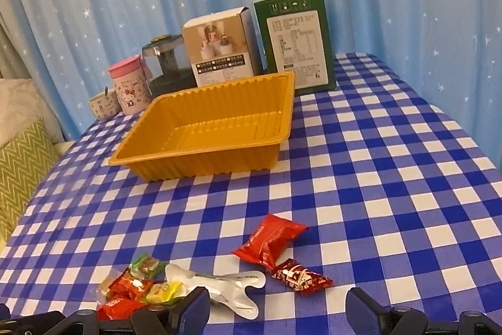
> To get to the dark red candy in this view, which way must the silver pouch slide, left or right?
Right
> With the dark red candy as the goal, is the required motion of the orange tray at [209, 129] to the left or to the right in the image?
Right
> Considering only the image's vertical axis, to reach the dark red candy, which way does the orange tray at [209, 129] need to move?
Down
